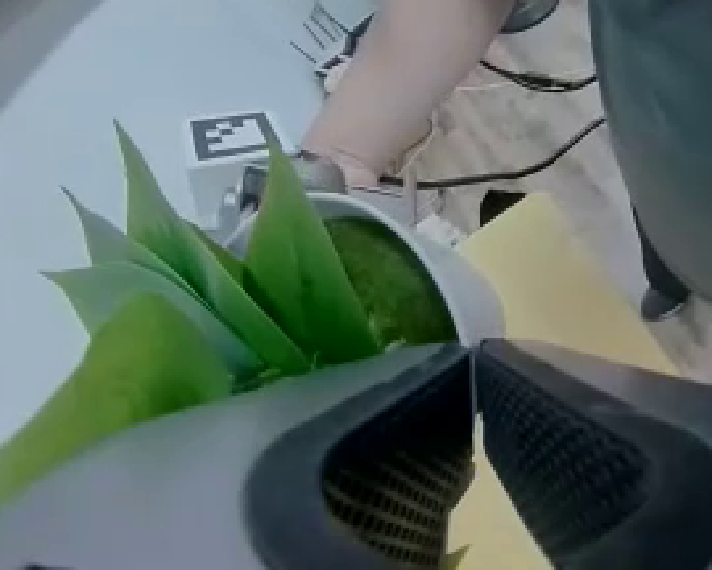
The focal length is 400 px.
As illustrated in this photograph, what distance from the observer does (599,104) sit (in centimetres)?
118.2

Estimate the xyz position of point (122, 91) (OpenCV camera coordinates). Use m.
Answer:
(-0.562, -0.397, 0.826)

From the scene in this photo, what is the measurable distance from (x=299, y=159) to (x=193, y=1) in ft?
4.887

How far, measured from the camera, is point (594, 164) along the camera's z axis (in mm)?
1163

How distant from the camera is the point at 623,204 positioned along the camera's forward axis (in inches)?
42.28

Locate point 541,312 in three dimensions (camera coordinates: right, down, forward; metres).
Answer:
(0.236, 0.046, 0.493)

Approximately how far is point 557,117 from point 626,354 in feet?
4.070

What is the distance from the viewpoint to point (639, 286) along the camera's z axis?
1007 mm

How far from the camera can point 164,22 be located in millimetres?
1056

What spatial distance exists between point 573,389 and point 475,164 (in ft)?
5.220

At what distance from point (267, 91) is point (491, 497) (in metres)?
1.417

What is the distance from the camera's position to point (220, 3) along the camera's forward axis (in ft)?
4.531

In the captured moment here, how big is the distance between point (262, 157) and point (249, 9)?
182.3cm

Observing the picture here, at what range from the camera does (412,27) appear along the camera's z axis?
26.8 centimetres

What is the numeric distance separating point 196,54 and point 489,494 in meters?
1.345

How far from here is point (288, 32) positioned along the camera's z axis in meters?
1.825

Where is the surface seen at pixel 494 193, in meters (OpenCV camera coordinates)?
(0.516, -0.329, 1.412)

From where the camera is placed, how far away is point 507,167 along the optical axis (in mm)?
1413
